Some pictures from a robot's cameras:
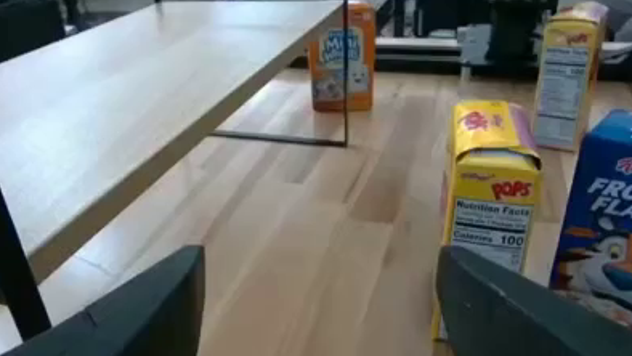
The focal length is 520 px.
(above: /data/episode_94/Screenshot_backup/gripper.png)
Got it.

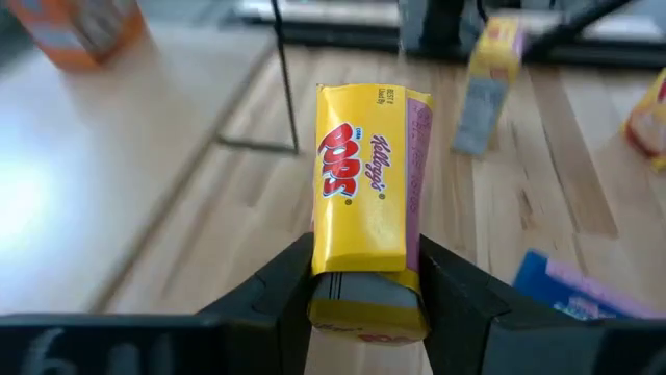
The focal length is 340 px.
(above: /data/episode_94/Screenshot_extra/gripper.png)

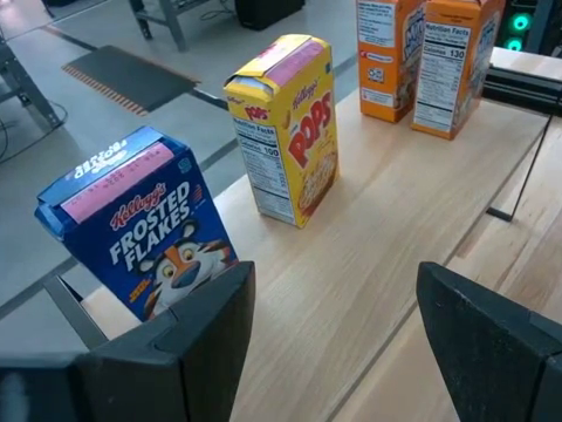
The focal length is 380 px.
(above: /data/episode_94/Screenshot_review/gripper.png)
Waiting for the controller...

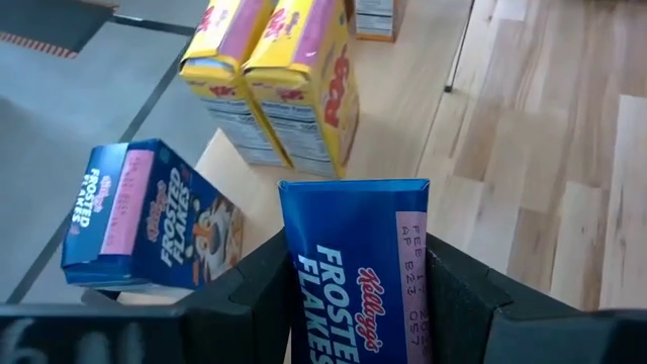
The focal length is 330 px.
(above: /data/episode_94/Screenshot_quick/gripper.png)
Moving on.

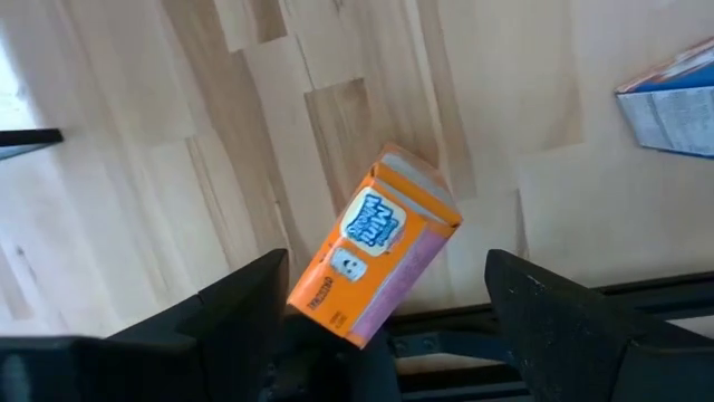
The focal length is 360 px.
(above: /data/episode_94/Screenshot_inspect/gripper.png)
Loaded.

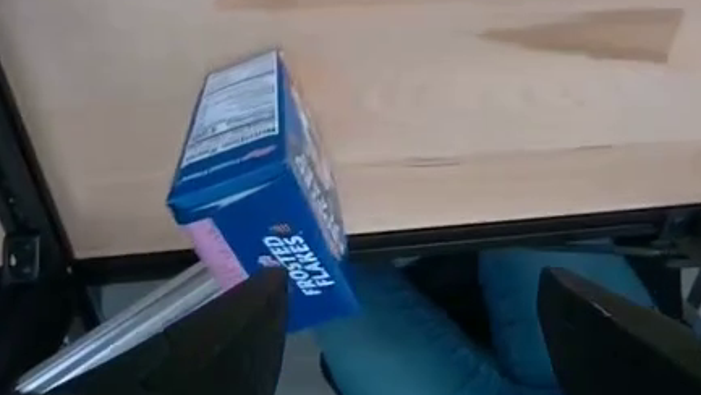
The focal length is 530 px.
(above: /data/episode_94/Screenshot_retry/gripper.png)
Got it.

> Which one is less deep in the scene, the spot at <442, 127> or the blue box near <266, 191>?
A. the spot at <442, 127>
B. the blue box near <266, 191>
B
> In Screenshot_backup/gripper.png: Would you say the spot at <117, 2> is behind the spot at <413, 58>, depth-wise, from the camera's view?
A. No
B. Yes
B
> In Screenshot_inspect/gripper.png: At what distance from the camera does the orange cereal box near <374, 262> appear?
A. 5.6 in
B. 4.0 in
A
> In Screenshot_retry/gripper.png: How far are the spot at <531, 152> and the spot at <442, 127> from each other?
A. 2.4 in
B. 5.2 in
A
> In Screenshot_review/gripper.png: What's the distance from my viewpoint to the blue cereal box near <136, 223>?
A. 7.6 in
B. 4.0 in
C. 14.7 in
A
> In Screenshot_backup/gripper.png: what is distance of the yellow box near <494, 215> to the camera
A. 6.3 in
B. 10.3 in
B
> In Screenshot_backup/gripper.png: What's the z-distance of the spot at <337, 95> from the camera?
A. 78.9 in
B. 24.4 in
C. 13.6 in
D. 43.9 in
B
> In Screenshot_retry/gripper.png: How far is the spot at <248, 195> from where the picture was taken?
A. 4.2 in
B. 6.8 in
B
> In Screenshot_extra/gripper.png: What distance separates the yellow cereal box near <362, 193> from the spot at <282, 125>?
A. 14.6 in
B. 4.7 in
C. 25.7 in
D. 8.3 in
A
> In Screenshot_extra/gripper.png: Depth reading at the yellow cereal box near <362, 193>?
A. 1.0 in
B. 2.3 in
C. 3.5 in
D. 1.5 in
C
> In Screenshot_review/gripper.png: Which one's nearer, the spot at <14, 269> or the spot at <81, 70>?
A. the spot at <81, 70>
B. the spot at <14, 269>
B
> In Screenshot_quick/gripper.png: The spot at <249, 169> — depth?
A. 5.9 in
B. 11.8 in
B
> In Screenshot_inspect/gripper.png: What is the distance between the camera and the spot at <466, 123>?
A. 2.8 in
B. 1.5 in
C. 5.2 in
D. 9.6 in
D
